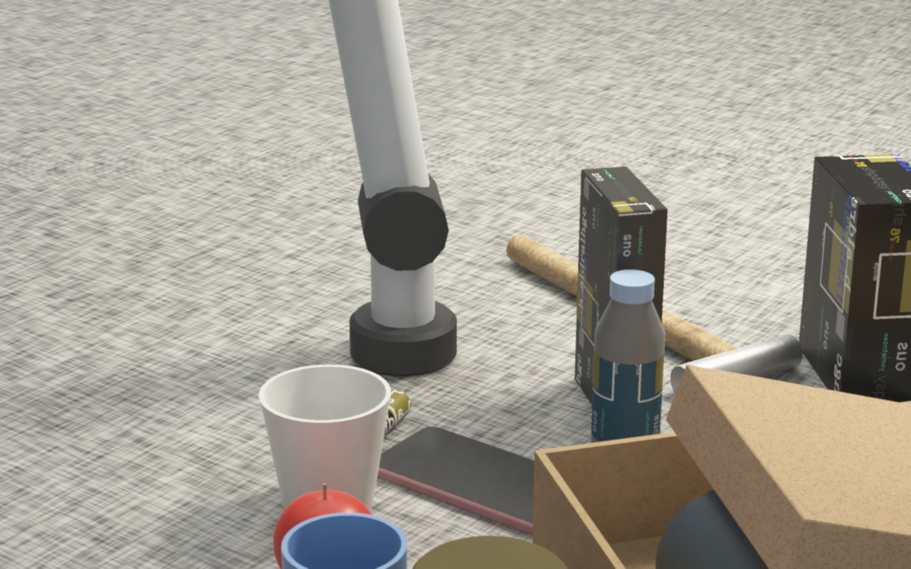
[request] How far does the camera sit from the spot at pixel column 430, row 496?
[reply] 4.0 ft
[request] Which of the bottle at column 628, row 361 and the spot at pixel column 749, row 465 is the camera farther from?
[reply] the bottle at column 628, row 361
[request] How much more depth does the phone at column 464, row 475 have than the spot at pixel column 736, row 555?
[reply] 0.8 ft
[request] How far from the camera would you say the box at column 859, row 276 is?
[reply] 4.3 ft
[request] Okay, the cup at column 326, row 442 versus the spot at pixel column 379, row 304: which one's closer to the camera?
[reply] the cup at column 326, row 442
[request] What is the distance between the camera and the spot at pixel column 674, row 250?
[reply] 5.4 ft
